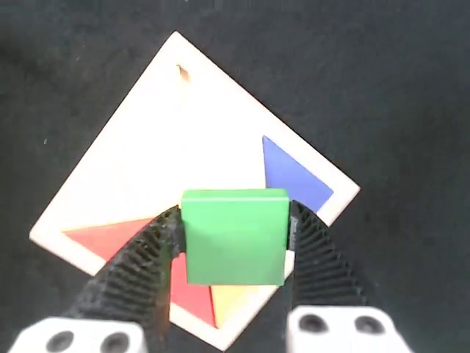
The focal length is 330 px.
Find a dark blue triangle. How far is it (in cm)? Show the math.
Position in the image: (292, 172)
Edge pixels: (263, 159), (322, 206)
Span in pixels = √((322 - 263)² + (206 - 159)²) = 75 px
Actual span ≈ 4.2 cm
Distance = focal length · actual span / span in pixels = 330 · 4.2 / 75 = 18.5 cm
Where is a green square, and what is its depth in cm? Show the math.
Position in the image: (235, 239)
Edge pixels: (185, 237), (288, 237)
Span in pixels = 288 - 185 = 103 px
Actual span ≈ 4.0 cm
Distance = focal length · actual span / span in pixels = 330 · 4.0 / 103 = 12.8 cm
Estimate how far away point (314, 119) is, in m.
0.173
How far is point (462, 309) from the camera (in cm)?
21.4
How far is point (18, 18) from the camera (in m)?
0.145
